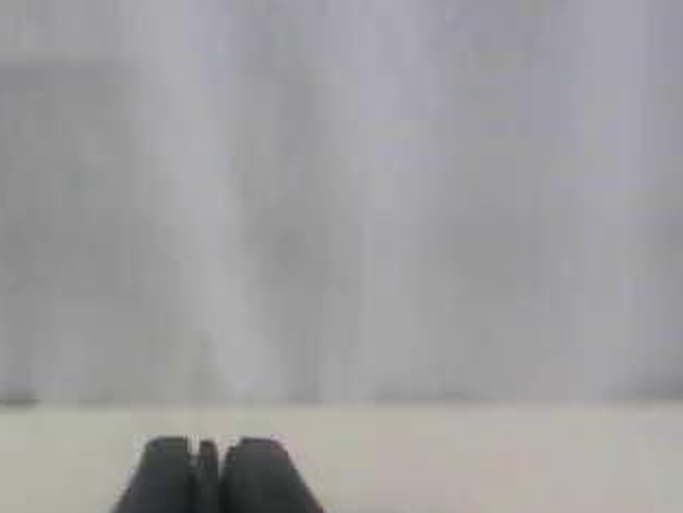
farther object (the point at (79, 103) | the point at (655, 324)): The point at (655, 324).
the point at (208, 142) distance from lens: 65 cm.
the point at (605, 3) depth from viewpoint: 67 cm.
